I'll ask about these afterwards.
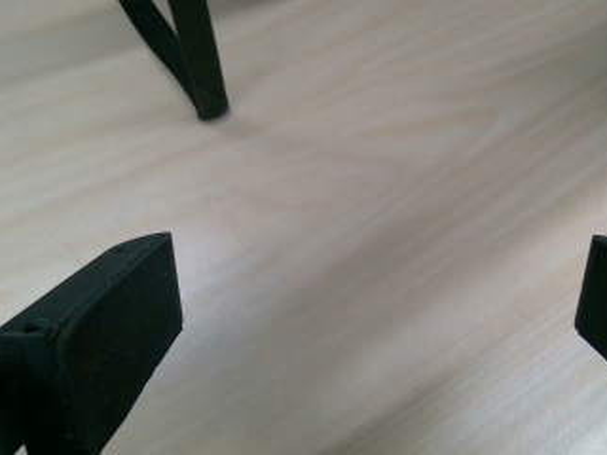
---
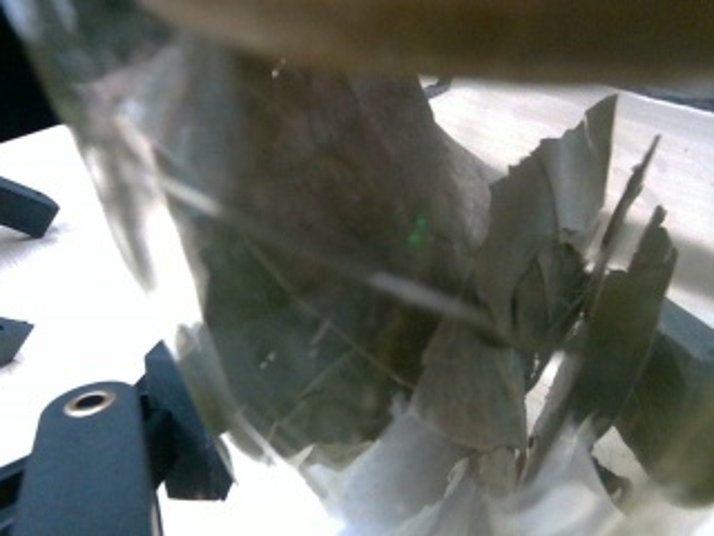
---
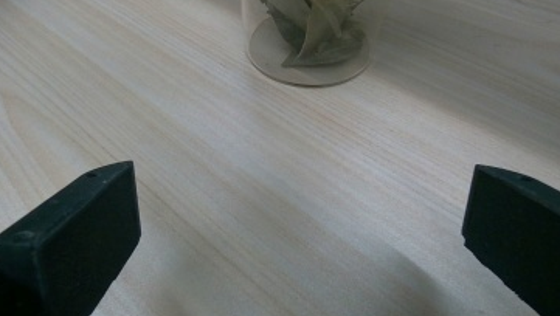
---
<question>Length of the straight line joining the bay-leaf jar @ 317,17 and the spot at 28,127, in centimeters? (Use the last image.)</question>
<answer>About 13.1cm.</answer>
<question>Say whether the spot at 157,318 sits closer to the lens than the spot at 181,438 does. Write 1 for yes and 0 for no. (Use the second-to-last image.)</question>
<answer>0</answer>
